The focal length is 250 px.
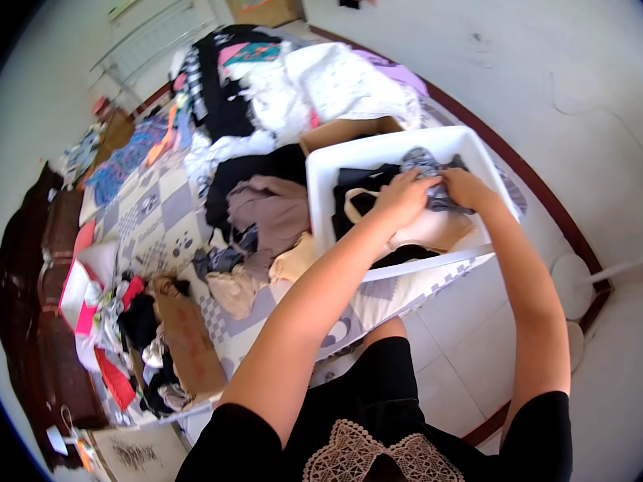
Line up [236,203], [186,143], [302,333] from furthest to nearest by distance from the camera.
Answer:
1. [186,143]
2. [236,203]
3. [302,333]

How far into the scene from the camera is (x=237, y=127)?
0.898 meters

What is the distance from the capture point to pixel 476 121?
1.177 m

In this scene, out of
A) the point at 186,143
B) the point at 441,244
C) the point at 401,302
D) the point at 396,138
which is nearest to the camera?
the point at 441,244

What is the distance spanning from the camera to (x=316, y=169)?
47.5 cm

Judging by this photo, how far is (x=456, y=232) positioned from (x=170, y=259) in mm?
977

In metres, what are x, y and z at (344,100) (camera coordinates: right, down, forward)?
(0.063, -0.426, 0.665)

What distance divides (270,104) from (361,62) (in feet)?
1.293

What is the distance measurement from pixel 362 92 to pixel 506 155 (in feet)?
3.437

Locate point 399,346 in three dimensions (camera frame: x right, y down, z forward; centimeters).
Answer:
(20.4, 28.5, 59.8)

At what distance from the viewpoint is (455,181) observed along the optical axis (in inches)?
15.40

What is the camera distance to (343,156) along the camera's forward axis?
19.52 inches

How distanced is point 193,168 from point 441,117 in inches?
42.24

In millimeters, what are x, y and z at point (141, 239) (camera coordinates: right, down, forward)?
(-856, -4, 948)

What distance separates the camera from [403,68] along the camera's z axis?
81.8 centimetres

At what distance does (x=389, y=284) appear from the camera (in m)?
0.625

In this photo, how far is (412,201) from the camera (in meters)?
0.381

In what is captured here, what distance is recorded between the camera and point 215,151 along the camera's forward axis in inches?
34.52

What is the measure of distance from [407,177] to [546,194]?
1165 mm

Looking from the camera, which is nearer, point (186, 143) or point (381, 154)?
point (381, 154)

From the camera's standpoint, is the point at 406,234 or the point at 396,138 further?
the point at 396,138

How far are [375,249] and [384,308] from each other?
1.077ft

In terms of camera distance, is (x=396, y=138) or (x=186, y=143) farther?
(x=186, y=143)
